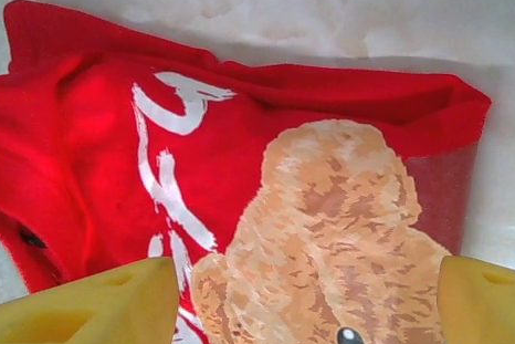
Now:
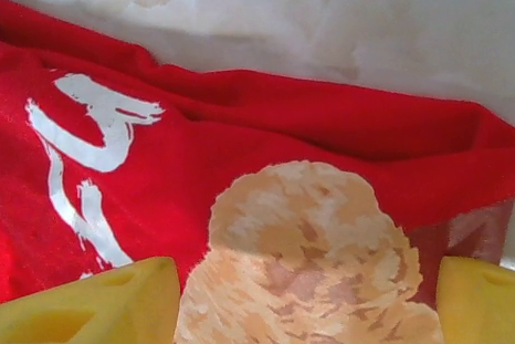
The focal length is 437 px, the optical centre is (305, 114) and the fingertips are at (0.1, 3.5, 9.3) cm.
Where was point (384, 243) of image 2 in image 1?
[388, 170]
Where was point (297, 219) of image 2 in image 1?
[327, 156]
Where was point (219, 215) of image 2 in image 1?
[269, 158]
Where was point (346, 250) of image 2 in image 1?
[362, 176]
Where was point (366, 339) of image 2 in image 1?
[376, 249]
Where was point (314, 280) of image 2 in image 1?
[339, 200]
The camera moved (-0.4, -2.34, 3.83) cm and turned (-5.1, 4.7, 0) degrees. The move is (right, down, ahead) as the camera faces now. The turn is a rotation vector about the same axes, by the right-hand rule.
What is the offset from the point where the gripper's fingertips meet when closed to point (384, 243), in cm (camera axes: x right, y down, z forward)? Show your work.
Match in image 1: (388, 170)
Lens distortion: small
Corrected for the turn = (388, 170) rotated by (5.1, -4.7, 0) degrees = (351, 130)
Shift in y = 130 - 243 = -113 px
Pixels from centre = 130 - 114 = 16 px
Depth = (focal length * move down - pixels from centre * move ahead) / shift = (437 * (-2.34) - 16 * 3.83) / (-113) = (-1022.58 - 61.28) / (-113) = -1083.86 / (-113) = 9.6 cm
Right of the camera = (x - centre x) * depth / focal length = (384 - 305) * 9.6 / 437 = 1.7 cm
Down from the camera = (y - centre y) * depth / focal length = (243 - 114) * 9.6 / 437 = 2.8 cm
From the fingertips = (right, down, depth) - fingertips = (1.7, 2.8, 9.6) - (0.1, 3.5, 9.3) = (1.6, -0.7, 0.3) cm
Between the fingers? yes
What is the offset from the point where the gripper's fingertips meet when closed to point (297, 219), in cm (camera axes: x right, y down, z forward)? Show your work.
Match in image 1: (327, 156)
Lens distortion: small
Corrected for the turn = (327, 156) rotated by (5.1, -4.7, 0) degrees = (291, 117)
Shift in y = 117 - 219 = -102 px
Pixels from centre = 117 - 114 = 3 px
Depth = (focal length * move down - pixels from centre * move ahead) / shift = (437 * (-2.34) - 3 * 3.83) / (-102) = (-1022.58 - 11.49) / (-102) = -1034.07 / (-102) = 10.1 cm
Right of the camera = (x - centre x) * depth / focal length = (297 - 305) * 10.1 / 437 = -0.2 cm
Down from the camera = (y - centre y) * depth / focal length = (219 - 114) * 10.1 / 437 = 2.4 cm
From the fingertips = (right, down, depth) - fingertips = (-0.2, 2.4, 10.1) - (0.1, 3.5, 9.3) = (-0.3, -1.1, 0.8) cm
Between the fingers? maybe
